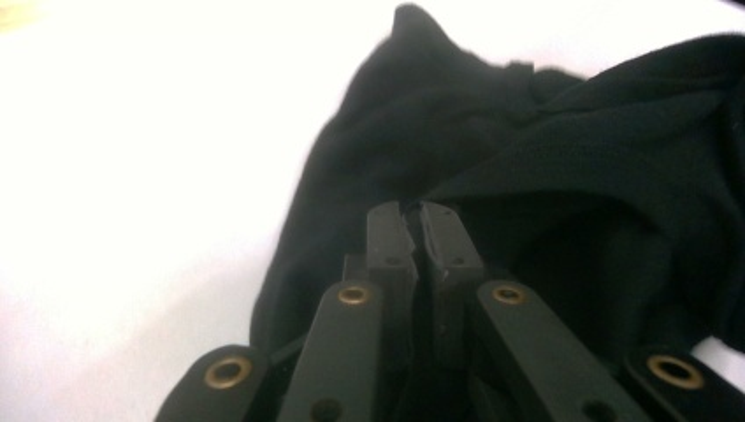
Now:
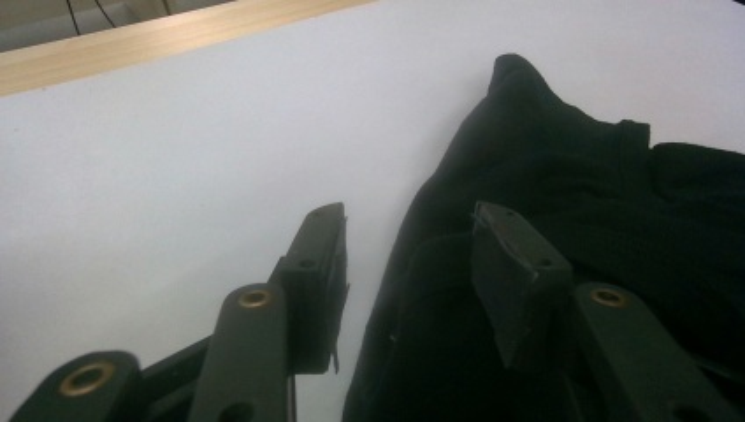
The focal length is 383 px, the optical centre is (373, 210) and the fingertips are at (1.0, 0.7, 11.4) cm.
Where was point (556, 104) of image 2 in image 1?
[450, 49]
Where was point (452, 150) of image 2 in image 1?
[351, 92]
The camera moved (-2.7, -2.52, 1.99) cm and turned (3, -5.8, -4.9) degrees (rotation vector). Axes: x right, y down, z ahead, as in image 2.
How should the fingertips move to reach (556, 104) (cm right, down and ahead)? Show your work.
In image 1: (450, 49)
Lens distortion: small
Corrected for the turn = (450, 49) rotated by (-3, 5.8, 4.9) degrees = (502, 77)
Parallax in x = 502 - 556 = -54 px
Pixels from centre = 502 - 373 = 129 px
Depth = (focal length * move right - pixels from centre * move ahead) / parallax = (383 * (-2.7) - 129 * 1.99) / (-54) = (-1034.1 - 256.71) / (-54) = -1290.81 / (-54) = 23.9 cm
Right of the camera = (x - centre x) * depth / focal length = (556 - 373) * 23.9 / 383 = 11.4 cm
Down from the camera = (y - centre y) * depth / focal length = (104 - 210) * 23.9 / 383 = -6.6 cm
Offset = (right, down, depth) - fingertips = (11.4, -6.6, 23.9) - (1.0, 0.7, 11.4) = (10.4, -7.3, 12.5) cm
Between the fingers? no
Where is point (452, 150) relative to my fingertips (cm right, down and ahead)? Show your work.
In image 1: (351, 92)
Lens distortion: small
Corrected for the turn = (351, 92) rotated by (-3, 5.8, 4.9) degrees = (399, 114)
Parallax in x = 399 - 452 = -53 px
Pixels from centre = 399 - 373 = 26 px
Depth = (focal length * move right - pixels from centre * move ahead) / parallax = (383 * (-2.7) - 26 * 1.99) / (-53) = (-1034.1 - 51.74) / (-53) = -1085.84 / (-53) = 20.5 cm
Right of the camera = (x - centre x) * depth / focal length = (452 - 373) * 20.5 / 383 = 4.2 cm
Down from the camera = (y - centre y) * depth / focal length = (150 - 210) * 20.5 / 383 = -3.2 cm
Offset = (right, down, depth) - fingertips = (4.2, -3.2, 20.5) - (1.0, 0.7, 11.4) = (3.2, -3.9, 9.1) cm
Between the fingers? no
